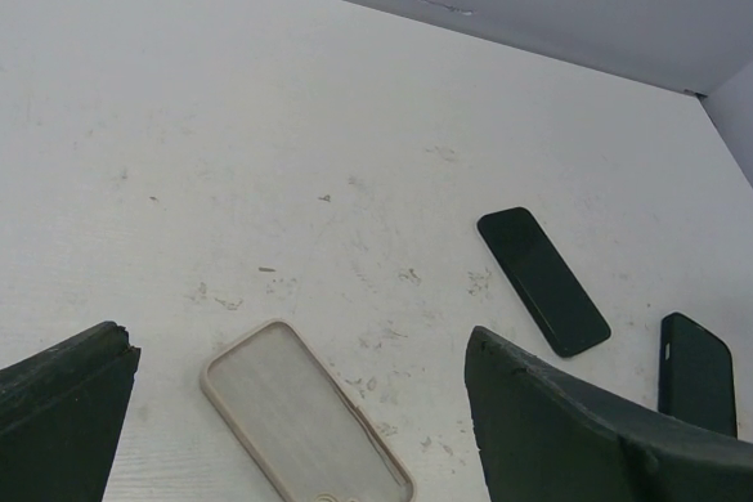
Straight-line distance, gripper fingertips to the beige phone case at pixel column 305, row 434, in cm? About 22.8 cm
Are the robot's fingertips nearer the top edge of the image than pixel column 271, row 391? Yes
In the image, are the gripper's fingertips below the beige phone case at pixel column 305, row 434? No
